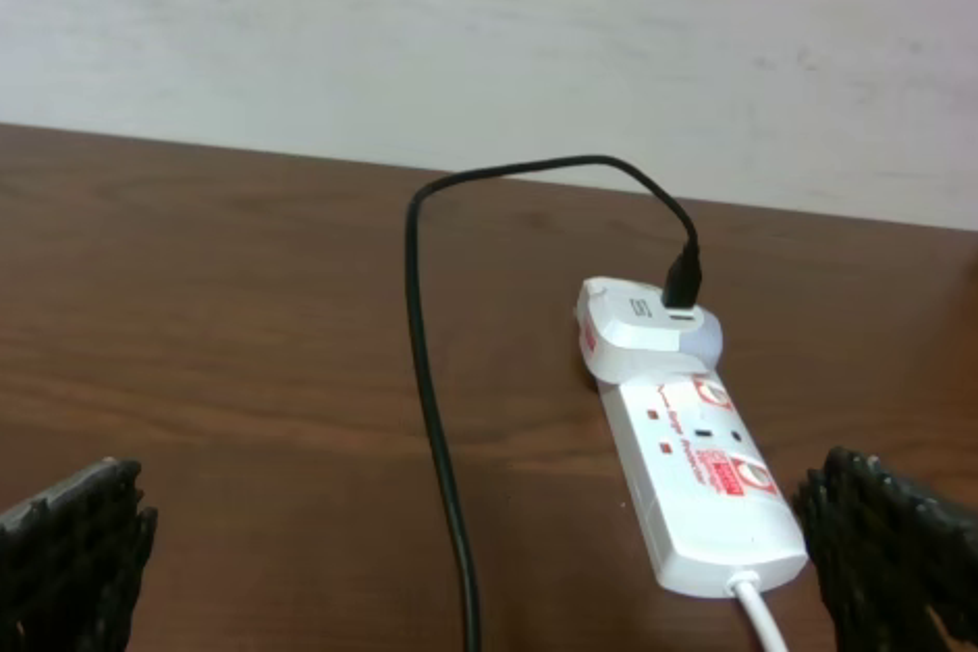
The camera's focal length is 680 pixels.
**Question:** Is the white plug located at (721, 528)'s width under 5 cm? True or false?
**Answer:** False.

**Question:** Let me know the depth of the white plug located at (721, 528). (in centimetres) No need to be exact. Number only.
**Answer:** 27

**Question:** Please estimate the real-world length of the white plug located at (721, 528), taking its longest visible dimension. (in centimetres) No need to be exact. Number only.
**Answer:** 15

